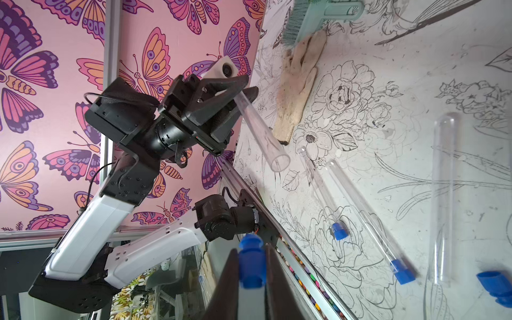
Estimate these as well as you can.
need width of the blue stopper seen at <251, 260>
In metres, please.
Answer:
roughly 0.012 m
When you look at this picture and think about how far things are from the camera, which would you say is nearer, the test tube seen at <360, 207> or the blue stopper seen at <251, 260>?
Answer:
the blue stopper
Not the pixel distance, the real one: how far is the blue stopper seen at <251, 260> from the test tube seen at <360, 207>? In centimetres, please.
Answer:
roughly 22.2 cm
